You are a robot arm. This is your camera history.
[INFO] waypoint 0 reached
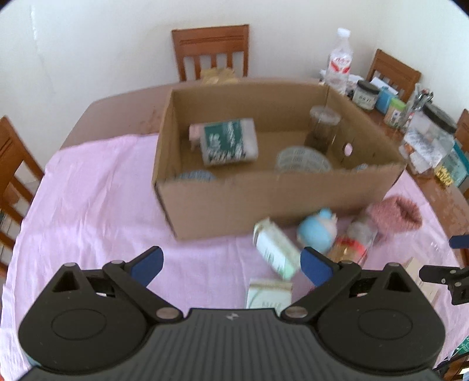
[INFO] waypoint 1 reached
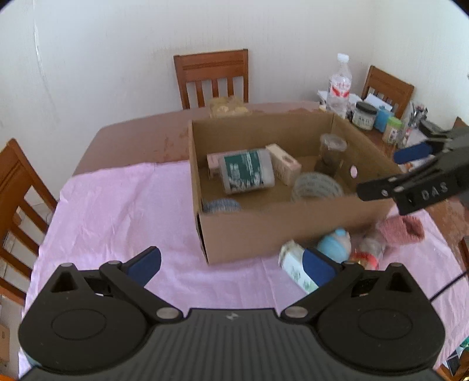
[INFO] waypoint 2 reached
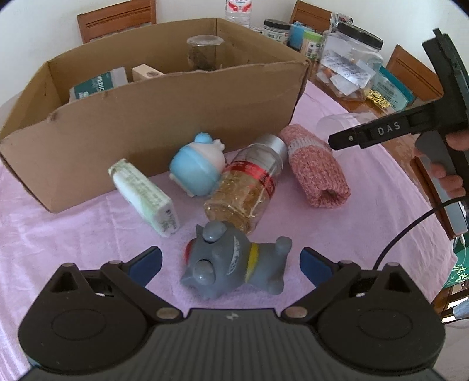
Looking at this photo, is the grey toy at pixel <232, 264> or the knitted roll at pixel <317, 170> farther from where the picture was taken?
the knitted roll
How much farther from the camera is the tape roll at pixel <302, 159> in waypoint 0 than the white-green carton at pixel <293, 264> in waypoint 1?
8.1 centimeters
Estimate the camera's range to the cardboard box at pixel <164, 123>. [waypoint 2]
~15.8 centimeters
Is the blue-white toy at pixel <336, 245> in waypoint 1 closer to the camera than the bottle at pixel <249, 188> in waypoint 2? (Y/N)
N
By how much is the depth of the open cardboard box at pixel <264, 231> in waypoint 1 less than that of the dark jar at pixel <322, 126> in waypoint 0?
5.4 centimeters
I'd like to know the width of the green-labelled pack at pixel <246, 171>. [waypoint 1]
~8.3 centimeters
